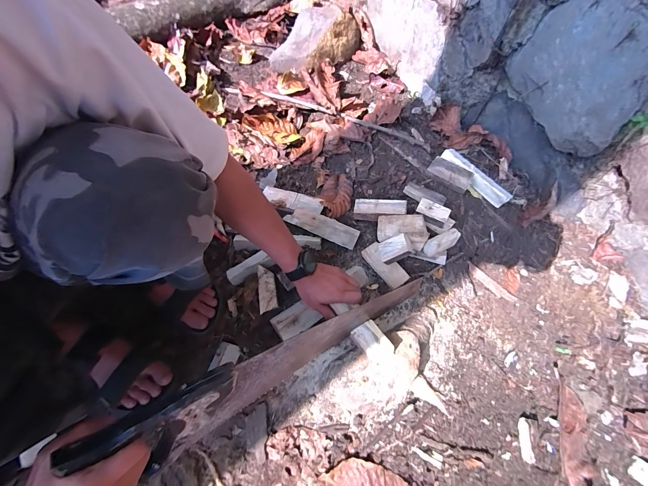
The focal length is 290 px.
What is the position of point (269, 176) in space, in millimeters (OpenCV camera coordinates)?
(-138, -168, 727)

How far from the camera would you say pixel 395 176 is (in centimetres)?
73.9

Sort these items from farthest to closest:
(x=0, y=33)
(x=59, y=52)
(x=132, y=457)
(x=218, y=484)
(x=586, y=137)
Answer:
(x=586, y=137)
(x=218, y=484)
(x=132, y=457)
(x=59, y=52)
(x=0, y=33)

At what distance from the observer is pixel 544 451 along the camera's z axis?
496mm

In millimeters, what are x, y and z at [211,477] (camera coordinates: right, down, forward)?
(-179, 373, 459)

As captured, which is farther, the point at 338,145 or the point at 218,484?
the point at 338,145

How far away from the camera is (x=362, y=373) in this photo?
0.485 m

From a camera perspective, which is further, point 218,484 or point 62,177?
point 218,484

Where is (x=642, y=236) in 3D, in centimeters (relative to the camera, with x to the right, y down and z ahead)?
(59.6, -1.2, 54.0)

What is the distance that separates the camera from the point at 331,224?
2.111 feet

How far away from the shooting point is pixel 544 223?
0.644 m

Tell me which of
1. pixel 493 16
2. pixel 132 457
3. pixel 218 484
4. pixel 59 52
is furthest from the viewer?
pixel 493 16

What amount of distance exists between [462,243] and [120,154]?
645mm

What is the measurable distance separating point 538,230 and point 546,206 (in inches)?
2.24

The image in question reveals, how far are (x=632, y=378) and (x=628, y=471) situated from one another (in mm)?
155

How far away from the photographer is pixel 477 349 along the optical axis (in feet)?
1.843

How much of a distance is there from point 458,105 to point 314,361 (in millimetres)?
720

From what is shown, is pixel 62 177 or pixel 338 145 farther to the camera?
pixel 338 145

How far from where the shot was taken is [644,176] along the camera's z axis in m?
0.513

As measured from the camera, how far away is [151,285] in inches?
21.31

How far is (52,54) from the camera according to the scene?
0.170 m

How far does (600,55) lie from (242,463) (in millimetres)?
932

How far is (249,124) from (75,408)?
66.8 centimetres
